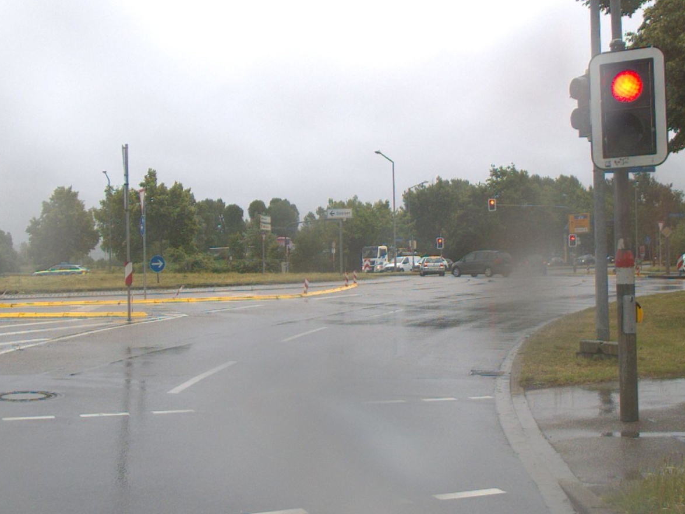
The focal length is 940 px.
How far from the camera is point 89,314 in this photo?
21.5m

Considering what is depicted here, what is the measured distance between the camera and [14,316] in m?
21.2

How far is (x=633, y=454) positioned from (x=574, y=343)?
7494 mm

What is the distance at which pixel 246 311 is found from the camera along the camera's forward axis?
23226 mm

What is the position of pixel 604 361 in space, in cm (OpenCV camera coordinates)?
(339, 129, 1241)

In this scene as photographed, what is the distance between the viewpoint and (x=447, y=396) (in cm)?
1026

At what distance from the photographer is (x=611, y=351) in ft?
41.1

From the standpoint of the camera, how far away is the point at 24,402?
9441 millimetres

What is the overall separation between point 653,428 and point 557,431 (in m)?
0.84

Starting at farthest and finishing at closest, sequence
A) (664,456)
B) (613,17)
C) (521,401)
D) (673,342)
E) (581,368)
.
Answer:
(673,342)
(581,368)
(521,401)
(613,17)
(664,456)

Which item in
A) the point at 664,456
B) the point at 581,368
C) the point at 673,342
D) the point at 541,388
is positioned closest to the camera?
the point at 664,456

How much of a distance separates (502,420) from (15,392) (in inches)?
202

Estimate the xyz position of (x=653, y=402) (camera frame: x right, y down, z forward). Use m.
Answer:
(3.10, 1.39, 9.59)

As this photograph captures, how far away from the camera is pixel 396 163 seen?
149ft

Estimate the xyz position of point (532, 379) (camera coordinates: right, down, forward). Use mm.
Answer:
(2221, 1372, 11212)

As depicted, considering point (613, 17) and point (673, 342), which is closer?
point (613, 17)

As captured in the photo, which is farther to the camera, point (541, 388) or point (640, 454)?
point (541, 388)

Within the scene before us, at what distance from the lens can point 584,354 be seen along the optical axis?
12868 millimetres

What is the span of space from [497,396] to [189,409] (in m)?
3.47

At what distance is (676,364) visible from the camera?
39.2 ft

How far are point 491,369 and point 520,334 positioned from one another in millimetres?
4868

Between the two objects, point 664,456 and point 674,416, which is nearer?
point 664,456

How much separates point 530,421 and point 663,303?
16370 millimetres
